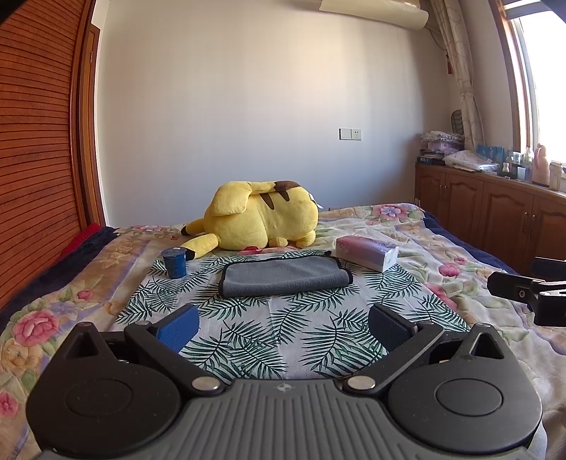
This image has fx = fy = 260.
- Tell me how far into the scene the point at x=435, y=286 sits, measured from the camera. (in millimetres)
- 589 mm, roughly.
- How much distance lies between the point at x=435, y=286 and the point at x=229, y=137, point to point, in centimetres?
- I get 159.4 cm.
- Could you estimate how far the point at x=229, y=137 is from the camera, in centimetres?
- The depth is 169.3 cm.
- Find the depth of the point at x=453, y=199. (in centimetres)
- About 151.3 cm from the camera.
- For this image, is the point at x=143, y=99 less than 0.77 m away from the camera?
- no
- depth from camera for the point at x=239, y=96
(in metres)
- 1.598 m from the camera.
